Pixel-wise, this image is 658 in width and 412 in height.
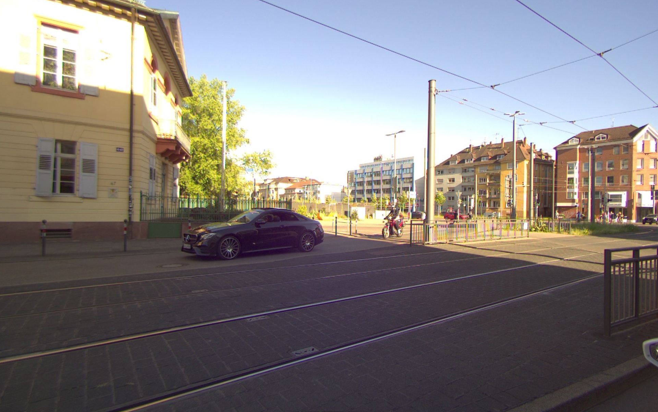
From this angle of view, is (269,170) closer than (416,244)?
No

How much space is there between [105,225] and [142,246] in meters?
3.28

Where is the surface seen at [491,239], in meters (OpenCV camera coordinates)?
(7.27, 1.42, 15.08)

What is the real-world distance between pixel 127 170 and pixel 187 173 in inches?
1712

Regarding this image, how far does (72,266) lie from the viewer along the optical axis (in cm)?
787

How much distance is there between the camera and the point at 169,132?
65.9 ft

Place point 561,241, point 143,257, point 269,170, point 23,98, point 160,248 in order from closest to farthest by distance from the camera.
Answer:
1. point 143,257
2. point 160,248
3. point 23,98
4. point 561,241
5. point 269,170

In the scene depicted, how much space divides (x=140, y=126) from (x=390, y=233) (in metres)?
12.3

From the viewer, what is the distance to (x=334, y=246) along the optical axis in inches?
490

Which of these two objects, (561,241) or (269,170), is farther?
(269,170)

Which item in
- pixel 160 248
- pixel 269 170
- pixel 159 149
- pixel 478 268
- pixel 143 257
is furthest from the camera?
pixel 269 170

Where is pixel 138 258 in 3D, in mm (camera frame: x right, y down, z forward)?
(-5186, 1378, 9251)

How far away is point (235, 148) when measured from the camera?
52036 mm

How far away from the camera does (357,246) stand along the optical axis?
1181 centimetres

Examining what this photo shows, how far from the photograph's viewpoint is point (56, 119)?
12.6 m

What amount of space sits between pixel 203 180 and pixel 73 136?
54255 millimetres

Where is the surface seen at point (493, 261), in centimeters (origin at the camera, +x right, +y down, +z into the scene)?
(431, 140, 880)

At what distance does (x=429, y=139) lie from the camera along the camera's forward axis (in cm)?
1376

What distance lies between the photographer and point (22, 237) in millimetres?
12132

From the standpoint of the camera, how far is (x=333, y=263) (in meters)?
8.18

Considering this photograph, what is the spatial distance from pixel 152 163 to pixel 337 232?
970 cm

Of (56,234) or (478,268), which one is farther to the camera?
(56,234)

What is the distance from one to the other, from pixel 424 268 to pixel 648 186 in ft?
288
